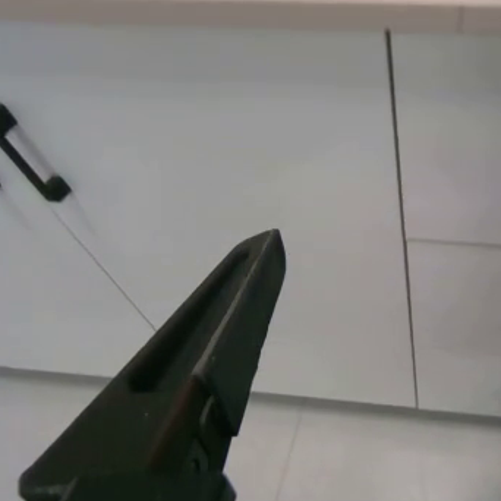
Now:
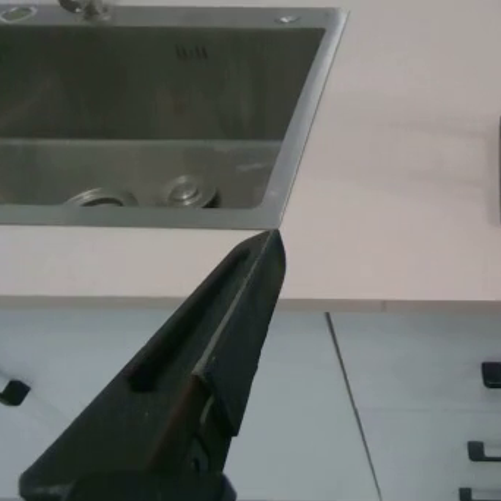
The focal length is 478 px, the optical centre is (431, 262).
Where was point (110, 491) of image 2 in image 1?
on the gripper
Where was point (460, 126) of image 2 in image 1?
out of view
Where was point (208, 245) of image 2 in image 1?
out of view
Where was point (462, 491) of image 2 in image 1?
out of view
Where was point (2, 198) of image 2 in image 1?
hidden
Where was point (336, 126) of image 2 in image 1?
out of view
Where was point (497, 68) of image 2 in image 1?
out of view
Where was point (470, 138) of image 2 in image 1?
out of view
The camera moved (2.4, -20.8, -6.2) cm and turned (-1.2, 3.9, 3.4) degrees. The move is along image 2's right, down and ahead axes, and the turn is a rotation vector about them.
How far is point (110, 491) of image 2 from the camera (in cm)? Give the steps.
Same point in image 1: it moves with the camera, so can't triangulate
Estimated depth ≈ 6.1 cm
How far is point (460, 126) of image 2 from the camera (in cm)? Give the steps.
Same point in image 1: out of view, so can't triangulate
Estimated depth ≈ 50.2 cm
